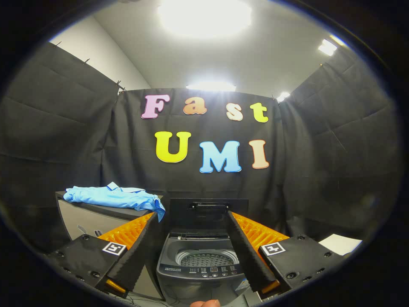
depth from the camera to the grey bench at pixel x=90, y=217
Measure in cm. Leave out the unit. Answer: 27.4
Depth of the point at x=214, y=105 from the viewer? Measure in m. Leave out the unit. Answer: 1.349
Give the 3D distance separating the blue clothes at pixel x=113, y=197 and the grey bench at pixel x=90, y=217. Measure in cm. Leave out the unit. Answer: 12.4
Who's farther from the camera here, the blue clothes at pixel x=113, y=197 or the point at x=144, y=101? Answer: point at x=144, y=101
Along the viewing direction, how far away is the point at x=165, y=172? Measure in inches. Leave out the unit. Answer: 45.8
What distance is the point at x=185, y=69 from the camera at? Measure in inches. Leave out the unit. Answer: 87.2
